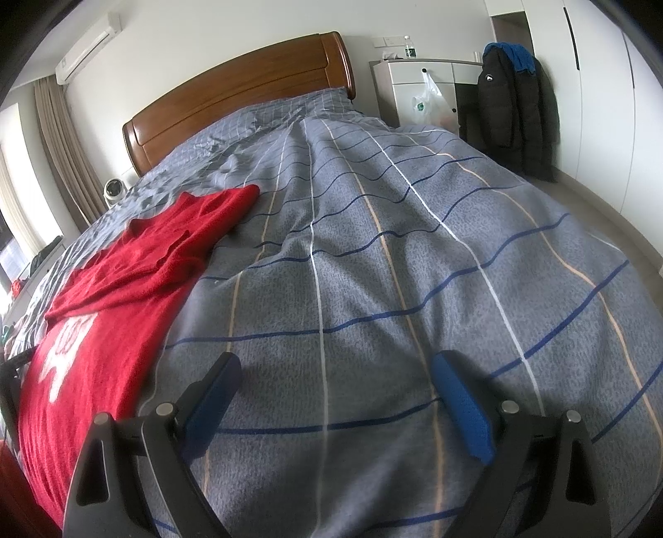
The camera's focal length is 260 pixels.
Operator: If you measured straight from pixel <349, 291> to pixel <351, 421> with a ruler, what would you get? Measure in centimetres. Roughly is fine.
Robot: 6 cm
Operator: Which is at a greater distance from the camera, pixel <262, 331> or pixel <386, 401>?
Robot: Pixel <262, 331>
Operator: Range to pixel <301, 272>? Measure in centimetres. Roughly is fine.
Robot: 14 cm
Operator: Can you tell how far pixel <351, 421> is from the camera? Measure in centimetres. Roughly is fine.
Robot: 8 cm
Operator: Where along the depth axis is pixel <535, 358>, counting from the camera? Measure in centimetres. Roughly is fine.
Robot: 8 cm
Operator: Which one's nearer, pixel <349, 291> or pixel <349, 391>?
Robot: Pixel <349, 391>
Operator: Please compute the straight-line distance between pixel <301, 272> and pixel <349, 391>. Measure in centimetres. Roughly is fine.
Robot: 7 cm
